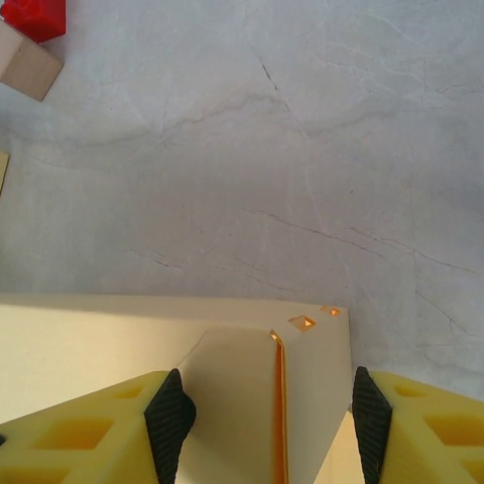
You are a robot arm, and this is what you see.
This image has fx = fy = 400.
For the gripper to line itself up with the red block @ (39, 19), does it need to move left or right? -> left
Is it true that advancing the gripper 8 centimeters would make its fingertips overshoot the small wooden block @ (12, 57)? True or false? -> false
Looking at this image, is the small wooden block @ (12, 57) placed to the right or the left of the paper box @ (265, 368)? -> left
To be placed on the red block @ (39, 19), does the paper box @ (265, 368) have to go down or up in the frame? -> up
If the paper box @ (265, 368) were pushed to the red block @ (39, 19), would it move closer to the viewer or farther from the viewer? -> farther
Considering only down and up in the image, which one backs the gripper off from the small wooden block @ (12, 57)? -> down
